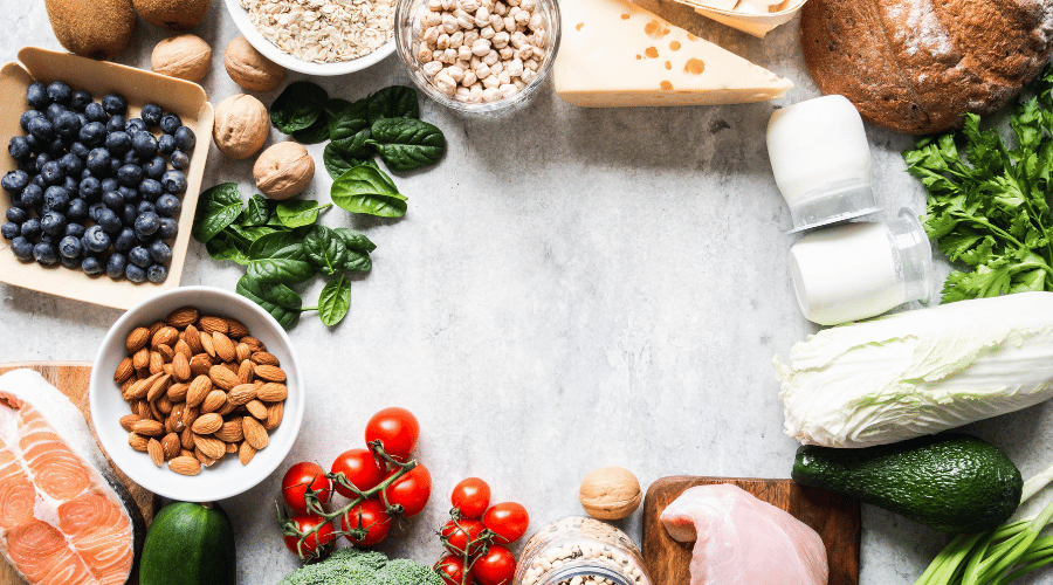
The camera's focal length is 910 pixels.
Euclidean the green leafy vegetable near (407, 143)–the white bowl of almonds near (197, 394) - 197 mm
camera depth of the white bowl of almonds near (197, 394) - 530 mm
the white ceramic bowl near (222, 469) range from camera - 537 mm
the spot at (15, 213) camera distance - 541 mm
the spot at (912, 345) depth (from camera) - 519 mm
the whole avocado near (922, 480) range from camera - 520 mm
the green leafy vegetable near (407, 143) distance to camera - 569 mm
